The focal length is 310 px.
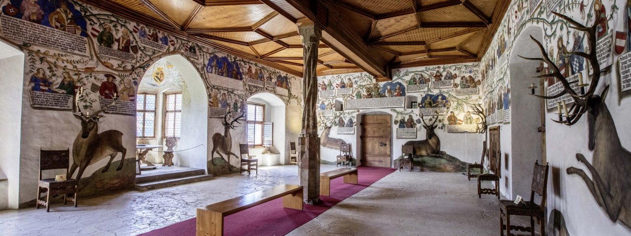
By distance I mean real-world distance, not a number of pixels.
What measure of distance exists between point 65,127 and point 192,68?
319 cm

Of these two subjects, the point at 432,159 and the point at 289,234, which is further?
the point at 432,159

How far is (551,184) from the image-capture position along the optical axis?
3.39m

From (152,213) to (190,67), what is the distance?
4.36m

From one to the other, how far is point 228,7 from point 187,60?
7.98 feet

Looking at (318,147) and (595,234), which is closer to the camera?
(595,234)

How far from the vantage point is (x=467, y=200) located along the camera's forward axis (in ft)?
19.1

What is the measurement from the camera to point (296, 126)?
12391mm

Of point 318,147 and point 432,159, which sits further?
point 432,159

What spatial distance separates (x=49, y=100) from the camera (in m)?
5.25

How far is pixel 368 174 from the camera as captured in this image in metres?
9.41

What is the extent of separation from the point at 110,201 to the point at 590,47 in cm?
677

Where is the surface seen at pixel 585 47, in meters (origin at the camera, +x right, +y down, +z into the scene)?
(2.23, -0.58, 2.56)

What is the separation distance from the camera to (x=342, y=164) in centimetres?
1163

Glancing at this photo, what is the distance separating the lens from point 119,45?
6309 mm

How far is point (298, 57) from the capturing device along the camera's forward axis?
33.0 ft

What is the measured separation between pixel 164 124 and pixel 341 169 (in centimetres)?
689

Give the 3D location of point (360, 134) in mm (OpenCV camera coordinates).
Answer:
(1694, 627, 11789)

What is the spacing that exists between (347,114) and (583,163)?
926 centimetres

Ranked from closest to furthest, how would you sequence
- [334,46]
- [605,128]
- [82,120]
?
[605,128], [82,120], [334,46]

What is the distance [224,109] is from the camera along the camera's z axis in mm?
8945

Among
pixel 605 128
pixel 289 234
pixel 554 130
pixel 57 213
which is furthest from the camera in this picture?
pixel 57 213

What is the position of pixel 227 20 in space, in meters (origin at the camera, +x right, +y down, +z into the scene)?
(-1.92, -2.14, 6.80)
